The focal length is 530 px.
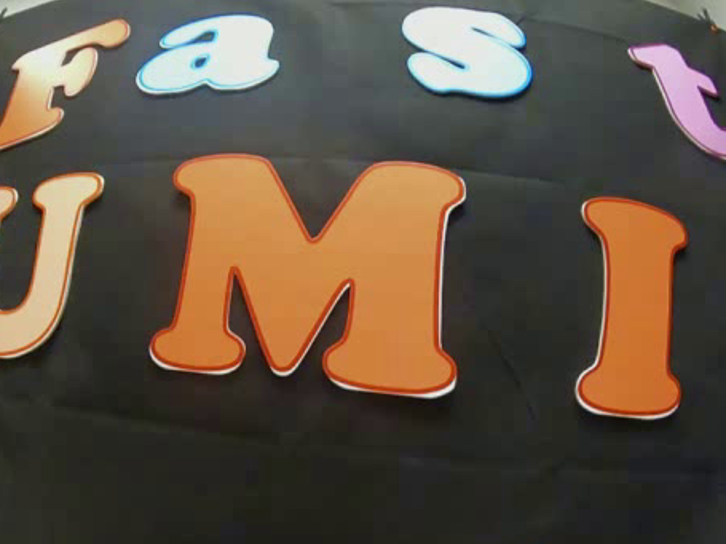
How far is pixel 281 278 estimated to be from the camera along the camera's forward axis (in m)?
0.565

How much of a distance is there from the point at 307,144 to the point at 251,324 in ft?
0.916

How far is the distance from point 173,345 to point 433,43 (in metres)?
0.642

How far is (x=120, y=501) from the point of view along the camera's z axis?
0.481m

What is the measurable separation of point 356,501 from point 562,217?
0.442 m

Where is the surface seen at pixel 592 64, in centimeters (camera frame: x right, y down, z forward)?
(40.2, -40.7, 72.3)

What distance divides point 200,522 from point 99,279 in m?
0.356

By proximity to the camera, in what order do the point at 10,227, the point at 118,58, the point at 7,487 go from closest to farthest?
the point at 7,487 → the point at 10,227 → the point at 118,58

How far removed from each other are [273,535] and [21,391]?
377 mm

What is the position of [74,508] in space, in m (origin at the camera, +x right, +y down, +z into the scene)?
(-0.338, 0.314, 0.475)

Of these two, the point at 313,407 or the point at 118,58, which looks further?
the point at 118,58

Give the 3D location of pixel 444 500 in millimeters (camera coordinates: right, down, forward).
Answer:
(98, 263, 488)

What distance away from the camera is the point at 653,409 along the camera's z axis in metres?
0.502

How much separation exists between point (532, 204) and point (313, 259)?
277mm

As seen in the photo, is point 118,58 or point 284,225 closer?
point 284,225

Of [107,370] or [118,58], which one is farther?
[118,58]

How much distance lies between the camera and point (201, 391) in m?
0.524

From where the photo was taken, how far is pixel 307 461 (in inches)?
19.75

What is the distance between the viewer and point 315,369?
531 mm

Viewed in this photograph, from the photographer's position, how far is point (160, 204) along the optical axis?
61.0 cm

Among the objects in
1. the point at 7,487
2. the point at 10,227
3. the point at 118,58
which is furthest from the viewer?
the point at 118,58

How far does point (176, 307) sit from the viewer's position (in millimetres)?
557

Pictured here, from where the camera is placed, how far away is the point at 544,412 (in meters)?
0.509
